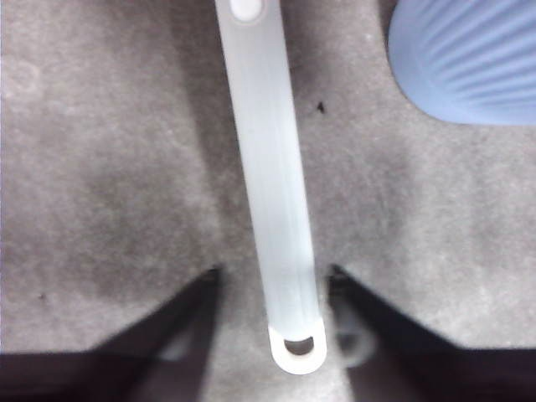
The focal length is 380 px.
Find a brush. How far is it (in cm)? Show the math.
Location: (272, 185)
Edge pixels: (246, 189), (303, 181)
Size in pixels = sqrt((303 - 246)**2 + (189 - 181)**2) = 58 px
Physical size ~ 1.9 cm
Depth = focal length * physical size / size in pixels = 380 * 1.9 / 58 = 12.4 cm
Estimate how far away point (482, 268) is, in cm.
14.5
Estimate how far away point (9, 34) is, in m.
0.13
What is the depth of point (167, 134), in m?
0.13
